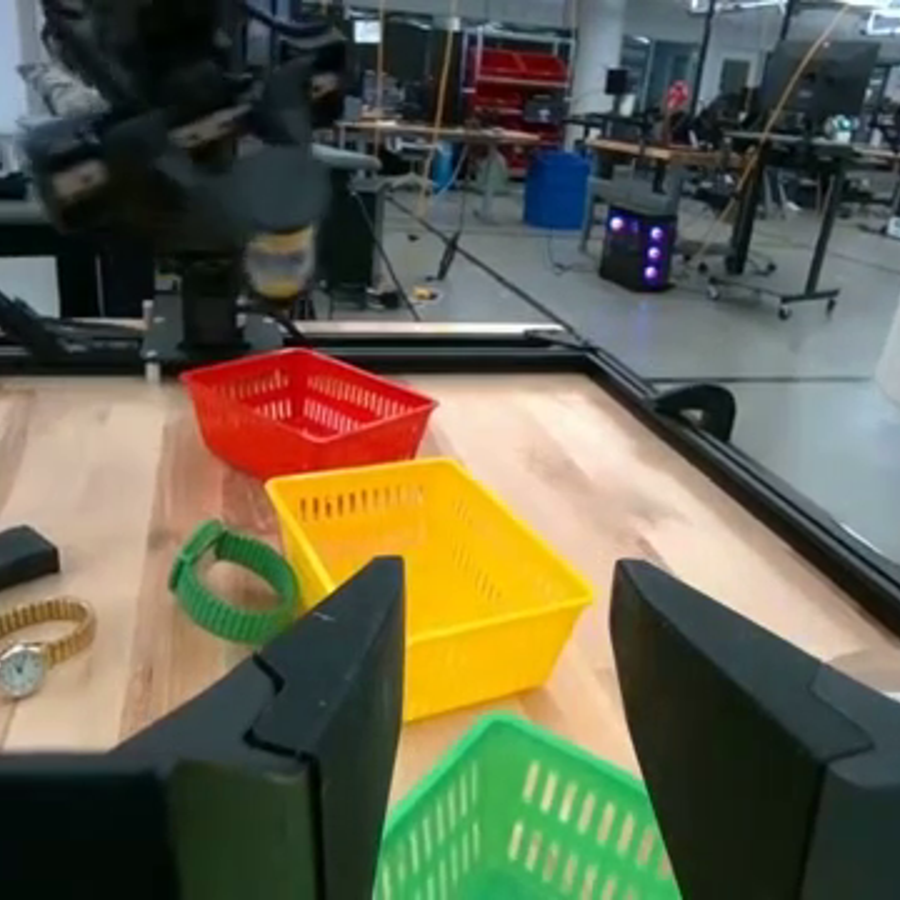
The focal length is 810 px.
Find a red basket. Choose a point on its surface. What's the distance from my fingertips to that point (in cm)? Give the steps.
Where the fingertips would meet: at (513, 595), depth ~ 10.9 cm
Red basket: at (296, 403), depth ~ 61.3 cm
Ahead = object depth - fingertip depth = 61.3 - 10.9 = 50.4 cm
Right of the fingertips ~ -11.5 cm
Down from the fingertips ~ -5.9 cm
Straight-line distance = sqrt(ahead**2 + right**2 + down**2) = sqrt(50.4**2 + (-11.5)**2 + (-5.9)**2) = 52.0 cm
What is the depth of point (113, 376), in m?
0.712
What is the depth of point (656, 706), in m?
0.087
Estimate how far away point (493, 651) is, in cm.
34.7
